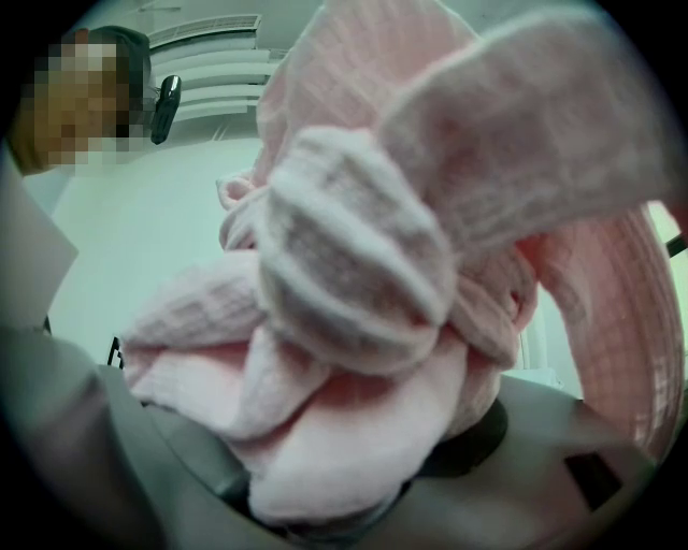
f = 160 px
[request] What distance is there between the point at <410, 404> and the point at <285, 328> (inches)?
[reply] Around 2.5 in, point to point.
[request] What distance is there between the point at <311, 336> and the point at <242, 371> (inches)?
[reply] Around 1.5 in, point to point.
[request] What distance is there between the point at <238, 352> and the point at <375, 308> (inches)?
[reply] Around 2.7 in, point to point.
